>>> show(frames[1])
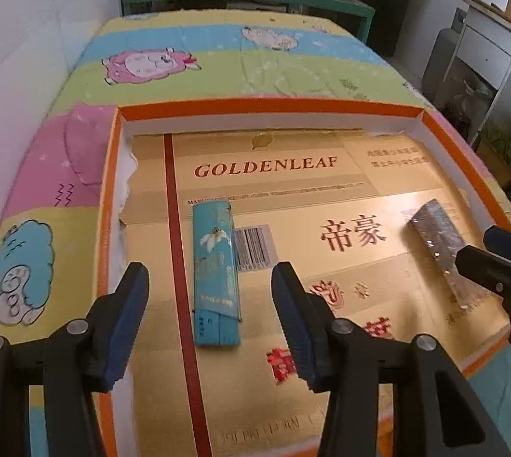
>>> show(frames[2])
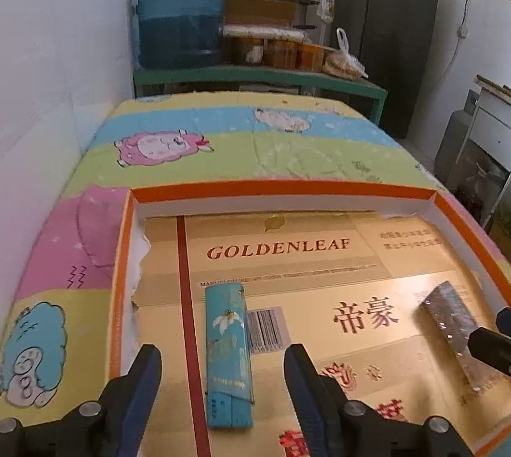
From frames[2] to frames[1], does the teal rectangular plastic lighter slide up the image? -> Yes.
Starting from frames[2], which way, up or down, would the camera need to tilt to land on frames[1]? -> Down.
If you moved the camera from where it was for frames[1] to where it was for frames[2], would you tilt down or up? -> Up.
